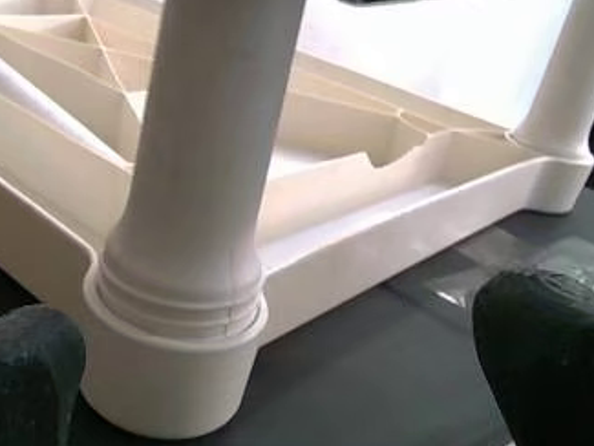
Report the depth value at the spot at pixel x=123, y=379. (Unit: centimeters)
Answer: About 21.1 cm.
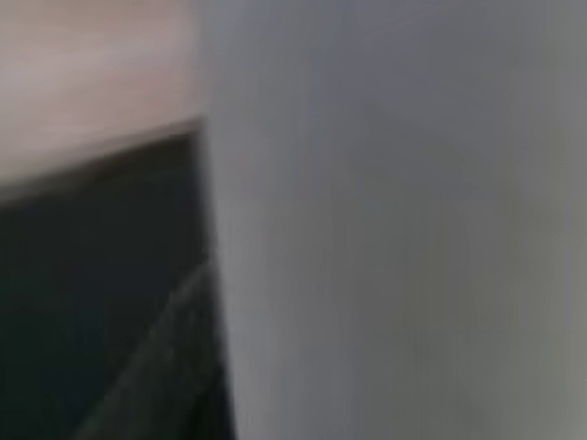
Report the depth value at the leg @ x=508, y=170. (Unit: centimeters)
Answer: About 5.0 cm.
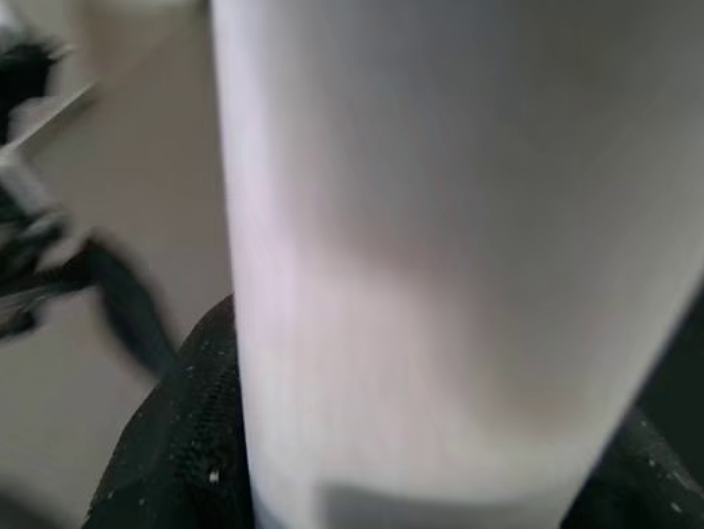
Report the depth value at the spot at pixel x=539, y=522. (Unit: centimeters)
Answer: About 6.4 cm.
